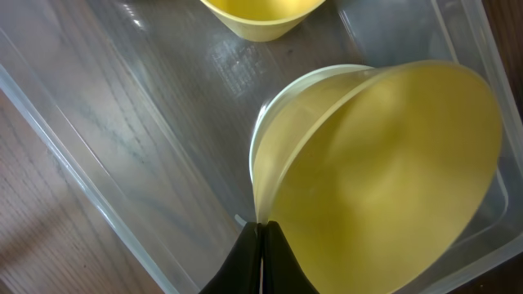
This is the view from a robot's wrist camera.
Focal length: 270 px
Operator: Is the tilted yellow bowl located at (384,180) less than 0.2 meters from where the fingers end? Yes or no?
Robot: Yes
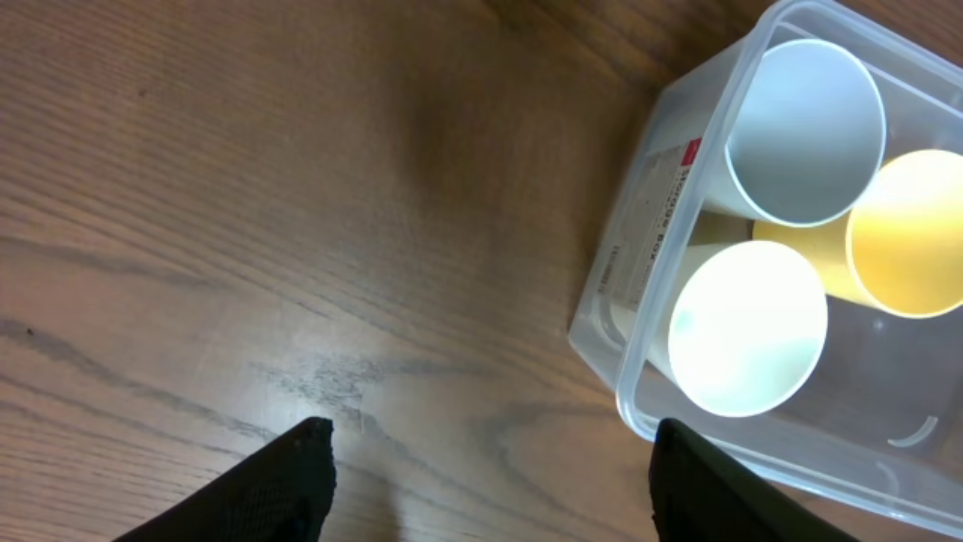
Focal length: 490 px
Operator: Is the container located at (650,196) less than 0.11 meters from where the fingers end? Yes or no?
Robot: No
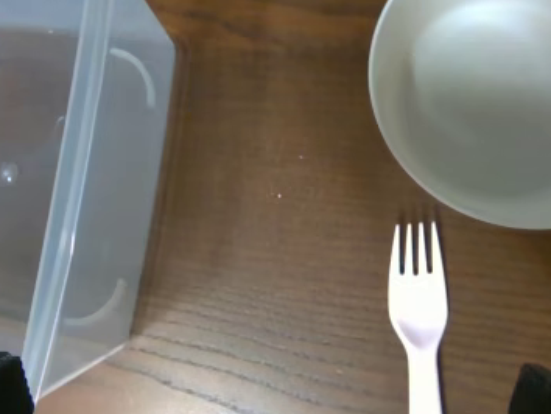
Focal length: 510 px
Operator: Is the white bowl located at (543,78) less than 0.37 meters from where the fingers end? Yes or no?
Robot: Yes
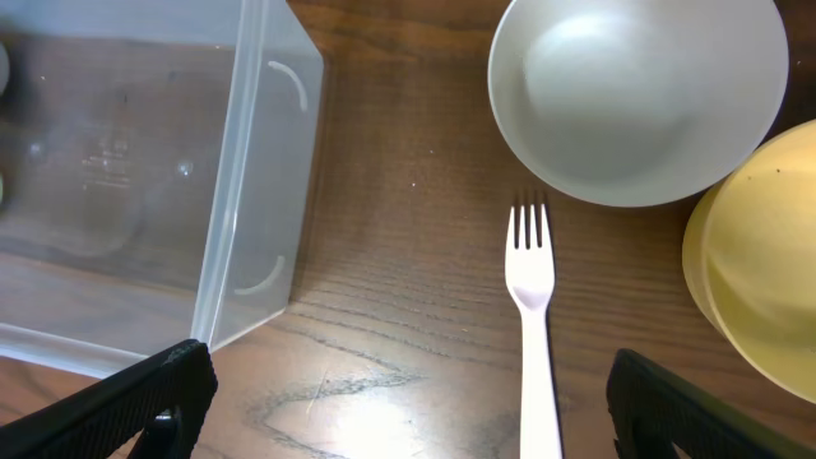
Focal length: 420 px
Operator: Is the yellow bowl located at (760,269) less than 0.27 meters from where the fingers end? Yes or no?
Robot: Yes
